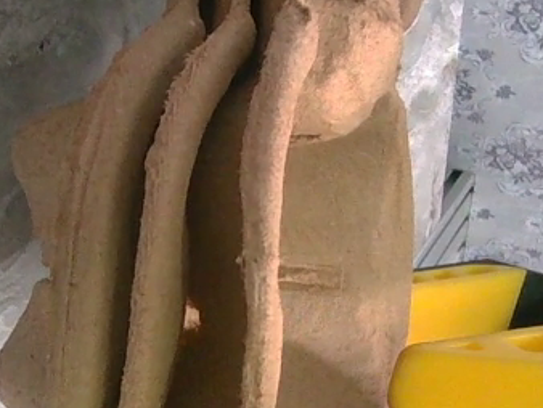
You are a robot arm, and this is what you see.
Answer this for the image: the surface at (102, 126) closer to the camera than the surface at (5, 373)? Answer: Yep
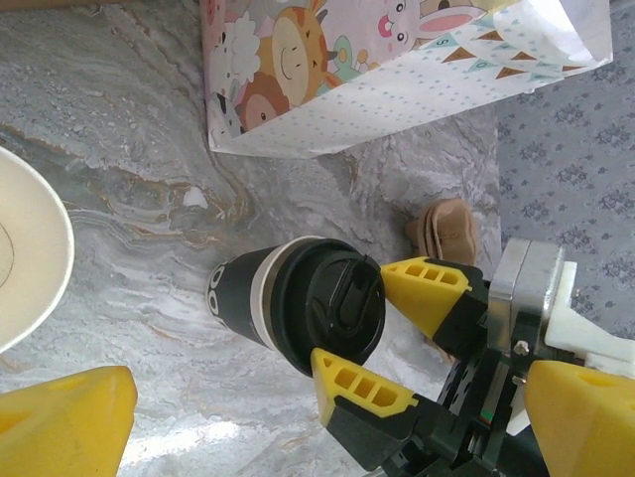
Answer this for the image: the surface at (552, 325) closer to the camera than the surface at (311, 267)? Answer: Yep
